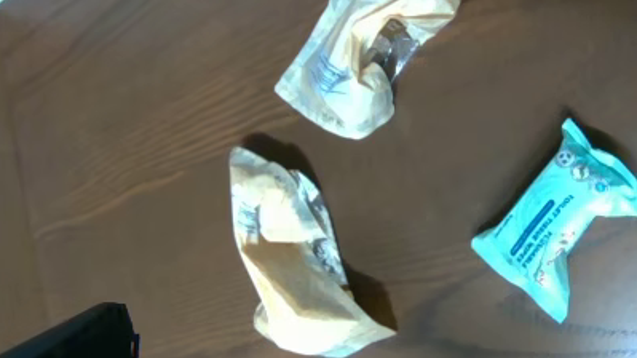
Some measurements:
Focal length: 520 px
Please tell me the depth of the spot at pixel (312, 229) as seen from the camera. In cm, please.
48 cm.
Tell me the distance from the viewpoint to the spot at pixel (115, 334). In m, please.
0.09 m.
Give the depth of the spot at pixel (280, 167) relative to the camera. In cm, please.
48 cm.
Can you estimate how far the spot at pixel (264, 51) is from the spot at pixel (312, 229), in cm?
19 cm.
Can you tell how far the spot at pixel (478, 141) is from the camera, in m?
0.41 m.
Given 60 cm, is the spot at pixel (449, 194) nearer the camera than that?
Yes.
